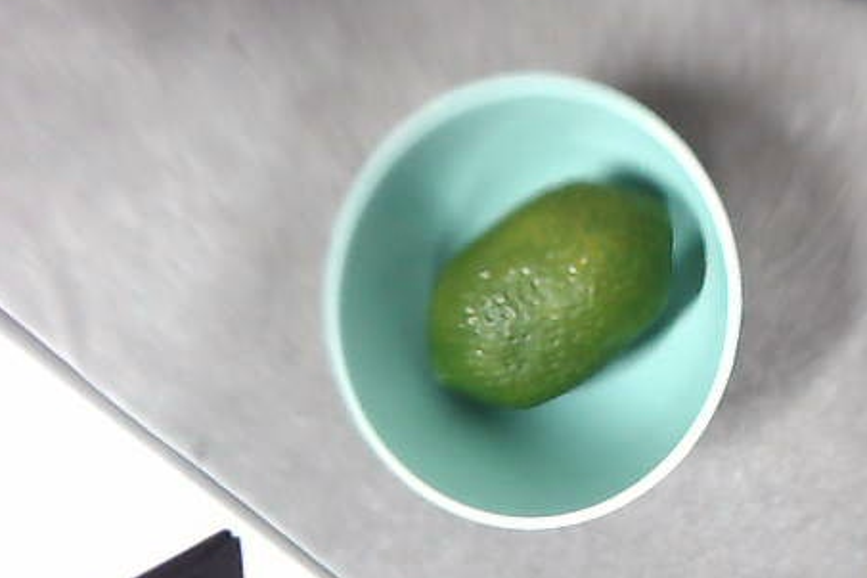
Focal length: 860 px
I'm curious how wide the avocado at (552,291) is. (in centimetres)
about 5.2 cm

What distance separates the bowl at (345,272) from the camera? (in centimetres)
about 26.4 cm

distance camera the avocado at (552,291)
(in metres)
about 0.238 m

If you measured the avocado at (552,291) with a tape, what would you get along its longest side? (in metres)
about 0.083 m

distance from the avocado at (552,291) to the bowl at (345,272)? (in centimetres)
about 6.9 cm

